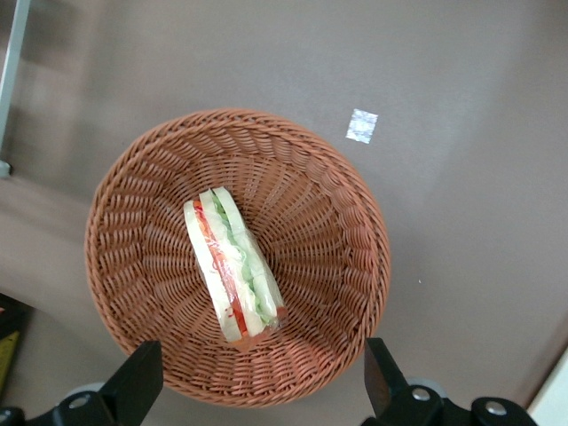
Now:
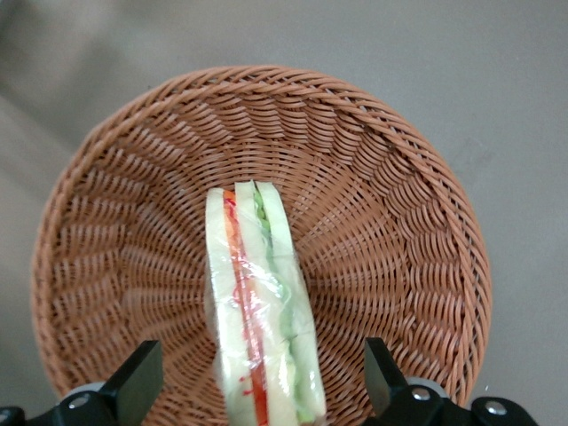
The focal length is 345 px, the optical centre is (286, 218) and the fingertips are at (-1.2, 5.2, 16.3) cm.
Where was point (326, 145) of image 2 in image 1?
[253, 148]
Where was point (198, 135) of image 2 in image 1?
[165, 169]
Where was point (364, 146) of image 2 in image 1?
[275, 145]
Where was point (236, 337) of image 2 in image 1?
[218, 288]
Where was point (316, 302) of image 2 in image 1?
[280, 256]
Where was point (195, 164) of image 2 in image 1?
[171, 188]
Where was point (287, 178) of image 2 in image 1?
[235, 179]
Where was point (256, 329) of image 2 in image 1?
[229, 281]
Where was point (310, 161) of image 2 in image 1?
[246, 162]
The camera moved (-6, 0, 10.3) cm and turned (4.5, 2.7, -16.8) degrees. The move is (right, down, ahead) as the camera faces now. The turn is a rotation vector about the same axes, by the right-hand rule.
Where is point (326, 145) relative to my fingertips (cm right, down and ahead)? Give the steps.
In image 1: (253, 148)
Lens distortion: small
With the camera's turn undone = (253, 148) rotated by (-4.5, -2.7, 16.8) degrees = (255, 166)
Shift in x = 255 − 326 = -71 px
Pixels from centre = 255 − 286 = -31 px
Depth = (focal length × move right − pixels from centre × move ahead) ÷ shift = (345 × (-6) − (-31) × 10.3) ÷ (-71) = (-2070 − (-319.3)) ÷ (-71) = -1750.7 ÷ (-71) = 24.7 cm
Right of the camera = (x − centre x) × depth ÷ focal length = (326 − 286) × 24.7 ÷ 345 = 2.9 cm
Down from the camera = (y − centre y) × depth ÷ focal length = (145 − 218) × 24.7 ÷ 345 = -5.2 cm
Offset = (right, down, depth) − fingertips = (2.9, -5.2, 24.7) − (-1.2, 5.2, 16.3) = (4.1, -10.4, 8.4) cm
Between the fingers? no
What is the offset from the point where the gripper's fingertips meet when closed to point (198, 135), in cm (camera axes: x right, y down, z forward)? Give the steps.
In image 1: (165, 169)
Lens distortion: small
With the camera's turn undone = (165, 169) rotated by (-4.5, -2.7, 16.8) degrees = (164, 160)
Shift in x = 164 − 198 = -34 px
Pixels from centre = 164 − 286 = -122 px
Depth = (focal length × move right − pixels from centre × move ahead) ÷ shift = (345 × (-6) − (-122) × 10.3) ÷ (-34) = (-2070 − (-1256.6)) ÷ (-34) = -813.4 ÷ (-34) = 23.9 cm
Right of the camera = (x − centre x) × depth ÷ focal length = (198 − 286) × 23.9 ÷ 345 = -6.1 cm
Down from the camera = (y − centre y) × depth ÷ focal length = (135 − 218) × 23.9 ÷ 345 = -5.7 cm
Offset = (right, down, depth) − fingertips = (-6.1, -5.7, 23.9) − (-1.2, 5.2, 16.3) = (-4.9, -10.9, 7.6) cm
Between the fingers? no
